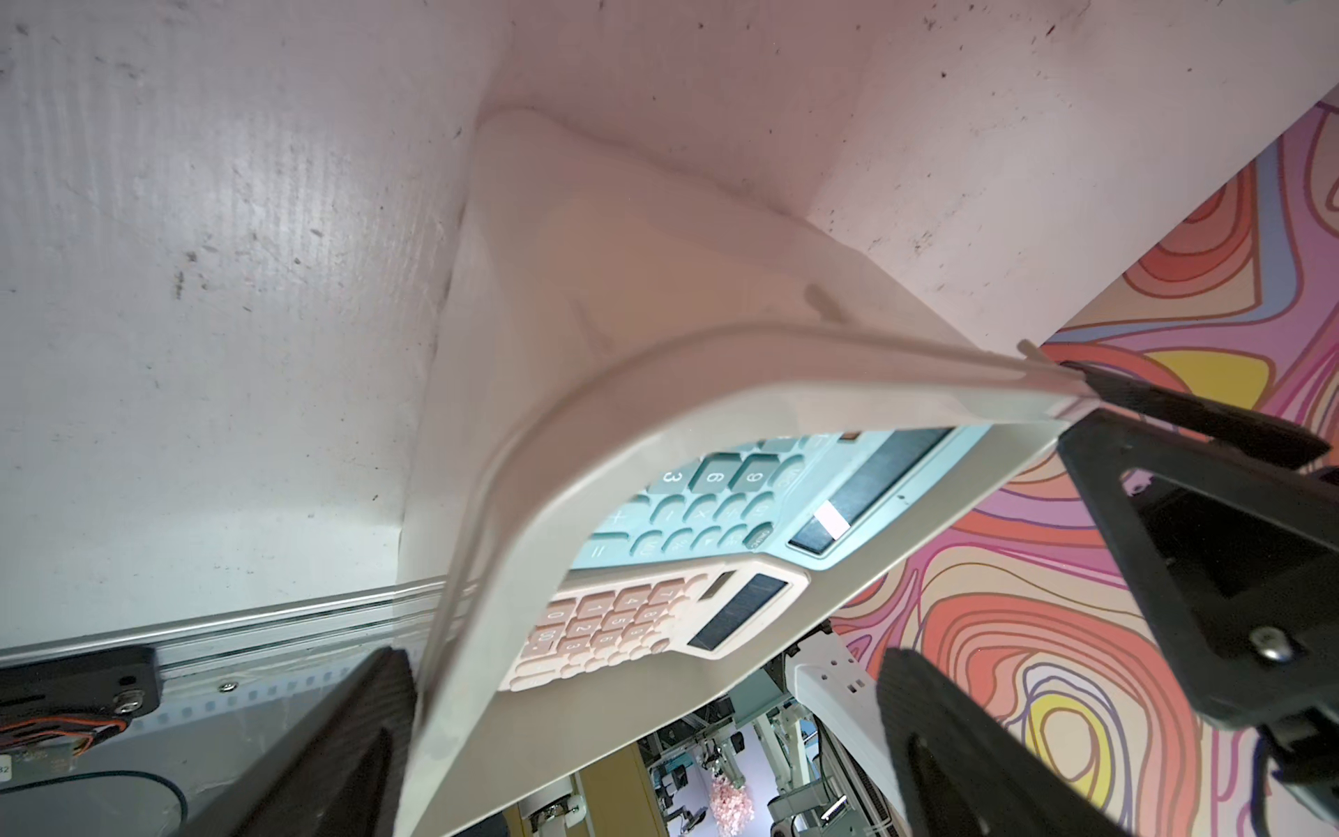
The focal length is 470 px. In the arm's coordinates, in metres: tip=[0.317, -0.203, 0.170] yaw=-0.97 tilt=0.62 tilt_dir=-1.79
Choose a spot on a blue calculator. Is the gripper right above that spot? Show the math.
Blue calculator: at (802, 498)
Spot straight below the gripper: (492, 244)
Error right in the image ≈ 0.083 m
Error up in the image ≈ -0.073 m
Image right, in the arm's axes = (cos(yaw), sin(yaw)) = (cos(-0.97), sin(-0.97)) = (0.565, -0.825)
Image up, in the arm's axes = (-sin(yaw), cos(yaw)) = (0.825, 0.565)
Move = error right · image right + error up · image up = 0.083 · (0.565, -0.825) + (-0.073) · (0.825, 0.565) = (-0.013, -0.110) m
Target = tip + move = (0.317, -0.203) + (-0.013, -0.110) = (0.304, -0.313) m
Distance to move = √((-0.013)² + (-0.110)²) = 0.111 m
Lined up (within 0.02 m)? 0.111 ≥ 0.02, so no
